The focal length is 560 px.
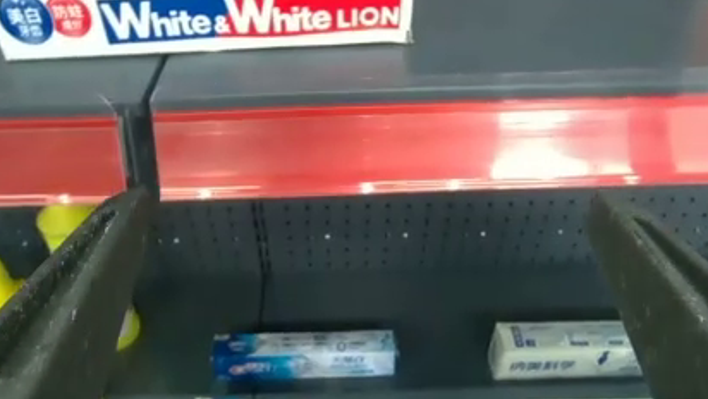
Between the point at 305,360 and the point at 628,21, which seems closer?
the point at 628,21

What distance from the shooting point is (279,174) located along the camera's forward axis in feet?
0.796

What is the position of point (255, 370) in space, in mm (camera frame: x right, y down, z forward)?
(-101, 174, 552)

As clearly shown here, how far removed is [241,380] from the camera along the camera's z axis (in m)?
0.559

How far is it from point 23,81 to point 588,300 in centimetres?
63.0

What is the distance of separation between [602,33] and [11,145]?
0.287 m

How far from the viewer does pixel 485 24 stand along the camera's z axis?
0.996ft

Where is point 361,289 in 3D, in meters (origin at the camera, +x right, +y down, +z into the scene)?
(0.008, 0.110, 0.673)

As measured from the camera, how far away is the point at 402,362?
23.44 inches

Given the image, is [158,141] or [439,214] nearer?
[158,141]

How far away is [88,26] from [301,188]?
0.135 m

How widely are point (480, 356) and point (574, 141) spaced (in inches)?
15.95

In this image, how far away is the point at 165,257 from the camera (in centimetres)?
68.7

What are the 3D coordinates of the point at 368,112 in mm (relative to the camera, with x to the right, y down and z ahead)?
(6, -36, 240)

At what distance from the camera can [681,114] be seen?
0.252 m

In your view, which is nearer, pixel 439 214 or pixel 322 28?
pixel 322 28

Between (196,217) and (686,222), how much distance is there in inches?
23.80

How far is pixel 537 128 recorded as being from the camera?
24.8cm

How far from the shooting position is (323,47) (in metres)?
0.284

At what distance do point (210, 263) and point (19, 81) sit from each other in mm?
465

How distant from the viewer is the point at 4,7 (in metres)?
0.263
